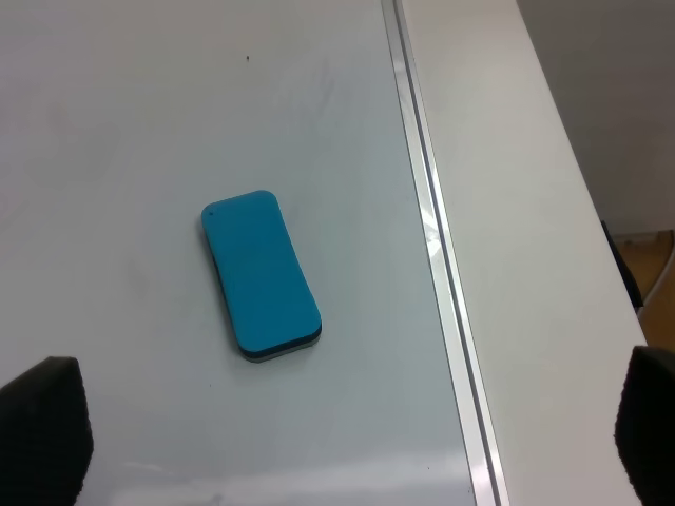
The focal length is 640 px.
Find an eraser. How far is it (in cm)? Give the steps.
Position in the image: (261, 274)
Edge pixels: (222, 287), (299, 261)
Size in pixels = √((299 − 222)² + (287 − 261)²) = 81 px
True size ≈ 5.4 cm
Distance from the camera = focal length × true size ÷ size in pixels = 640 × 5.4 ÷ 81 = 42.7 cm
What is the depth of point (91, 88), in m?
0.555
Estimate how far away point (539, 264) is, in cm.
46.6
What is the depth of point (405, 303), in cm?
44.3
